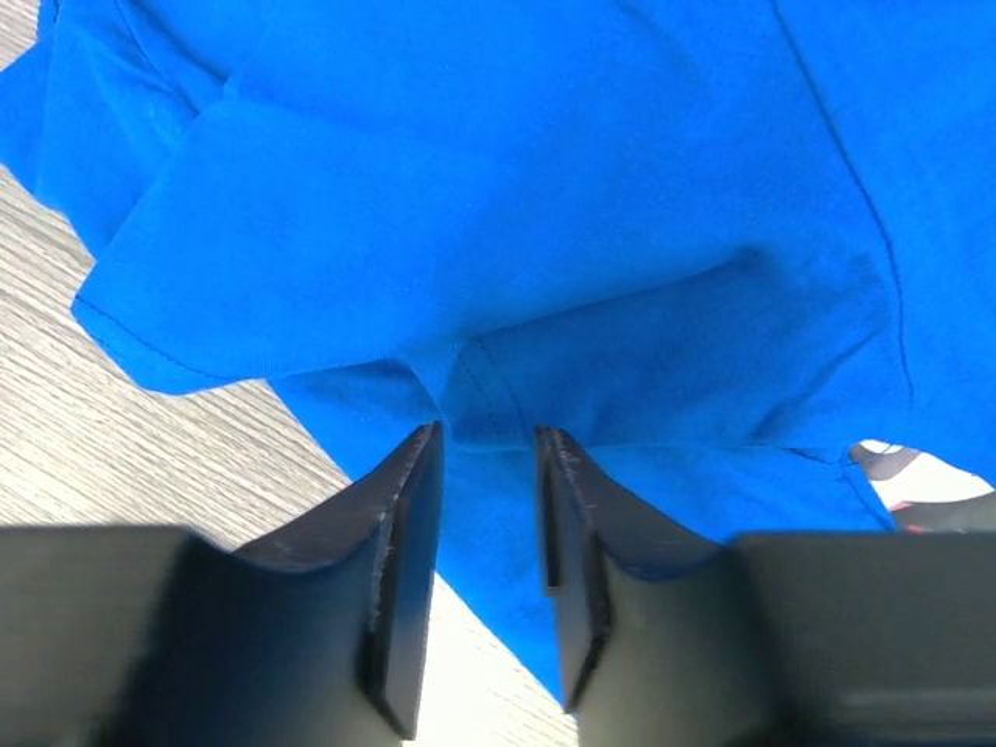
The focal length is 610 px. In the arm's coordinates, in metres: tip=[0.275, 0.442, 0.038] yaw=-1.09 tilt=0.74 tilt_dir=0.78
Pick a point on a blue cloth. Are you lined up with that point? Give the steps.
Blue cloth: at (682, 234)
Spot straight below the gripper: (495, 439)
Offset right in the picture ≈ 0.042 m
Offset up in the picture ≈ 0.049 m
Picture right, in the arm's axes = (cos(yaw), sin(yaw)) = (cos(-1.09), sin(-1.09)) = (0.462, -0.887)
Picture up, in the arm's axes = (-sin(yaw), cos(yaw)) = (0.887, 0.462)
Move = offset right × picture right + offset up × picture up = 0.042 × (0.462, -0.887) + 0.049 × (0.887, 0.462) = (0.063, -0.015) m
Goal = tip + move = (0.275, 0.442) + (0.063, -0.015) = (0.338, 0.427) m
Length of the move = √(0.063² + (-0.015)²) = 0.065 m
Lined up (within 0.02 m)? 0.065 ≥ 0.02, so no
